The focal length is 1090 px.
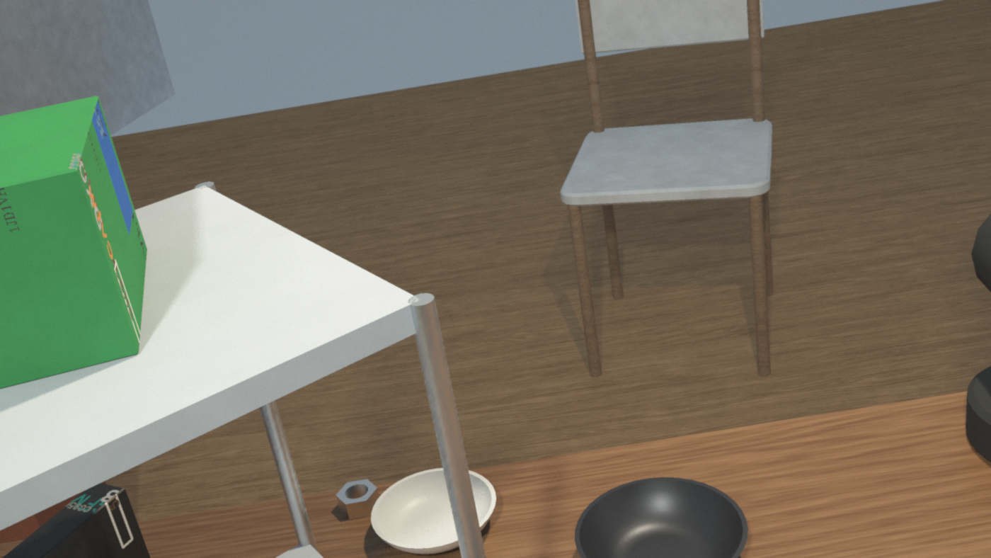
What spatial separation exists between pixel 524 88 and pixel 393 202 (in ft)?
4.052

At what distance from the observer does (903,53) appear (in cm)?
436.0

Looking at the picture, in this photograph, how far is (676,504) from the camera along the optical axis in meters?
0.703

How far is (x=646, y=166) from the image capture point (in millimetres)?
2394

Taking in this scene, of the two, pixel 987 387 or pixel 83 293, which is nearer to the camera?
pixel 83 293

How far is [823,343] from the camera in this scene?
250.2 cm

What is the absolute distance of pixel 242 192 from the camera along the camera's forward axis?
13.352 feet

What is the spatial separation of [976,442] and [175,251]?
52.4 cm

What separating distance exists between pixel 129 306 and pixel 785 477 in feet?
1.527

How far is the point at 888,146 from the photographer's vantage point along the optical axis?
3509mm

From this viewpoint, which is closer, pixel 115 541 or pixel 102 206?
pixel 102 206

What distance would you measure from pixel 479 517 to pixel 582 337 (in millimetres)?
1975

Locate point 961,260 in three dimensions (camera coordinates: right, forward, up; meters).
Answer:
(1.178, 2.755, 0.047)

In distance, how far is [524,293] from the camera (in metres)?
2.961

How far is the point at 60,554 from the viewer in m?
0.670

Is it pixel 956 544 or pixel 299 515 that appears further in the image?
pixel 299 515

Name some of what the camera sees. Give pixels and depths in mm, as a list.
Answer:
- bowl [426, 512]: 752 mm

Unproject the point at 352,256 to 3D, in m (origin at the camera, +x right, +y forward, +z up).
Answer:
(-0.443, 3.367, 0.069)
